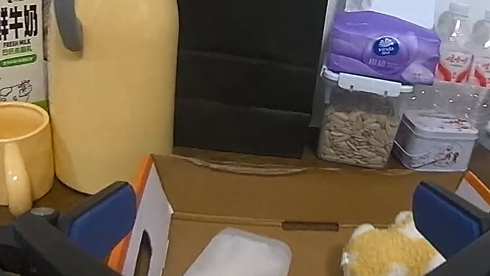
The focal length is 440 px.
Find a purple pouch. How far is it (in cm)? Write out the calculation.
Position in the image: (373, 44)
Endpoints: (330, 37), (438, 55)
Size in pixels = sqrt((438 - 330)^2 + (55 - 37)^2) = 109 px
Actual size ≈ 13.5 cm
Distance = focal length * actual size / size in pixels = 440 * 13.5 / 109 = 54.5 cm
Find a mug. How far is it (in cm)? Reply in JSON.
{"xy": [4, 160], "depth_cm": 33.1}
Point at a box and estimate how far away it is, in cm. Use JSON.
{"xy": [305, 207], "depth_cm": 41.8}
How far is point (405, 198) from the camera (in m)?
0.43
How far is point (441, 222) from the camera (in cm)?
12.0
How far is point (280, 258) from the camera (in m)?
0.32
